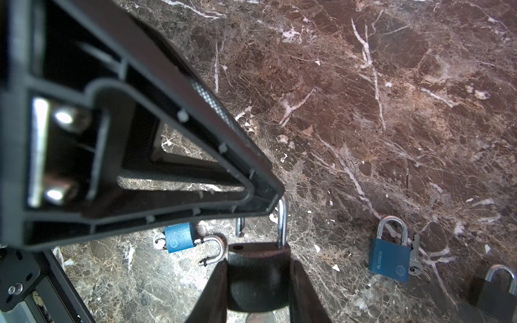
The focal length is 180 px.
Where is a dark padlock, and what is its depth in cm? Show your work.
Location: (259, 261)
Opposite edges: (228, 254), (290, 254)
Size in the image = 290 - 228 = 62 px
Actual size ≈ 2.9 cm
Depth = focal length * actual size / size in the image = 180 * 2.9 / 62 = 8.4 cm
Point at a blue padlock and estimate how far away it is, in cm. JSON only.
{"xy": [388, 263], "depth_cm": 19.5}
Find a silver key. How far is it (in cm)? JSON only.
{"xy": [415, 265], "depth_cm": 20.1}
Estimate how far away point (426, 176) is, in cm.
22.1
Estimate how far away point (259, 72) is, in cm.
27.7
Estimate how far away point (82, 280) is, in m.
0.246
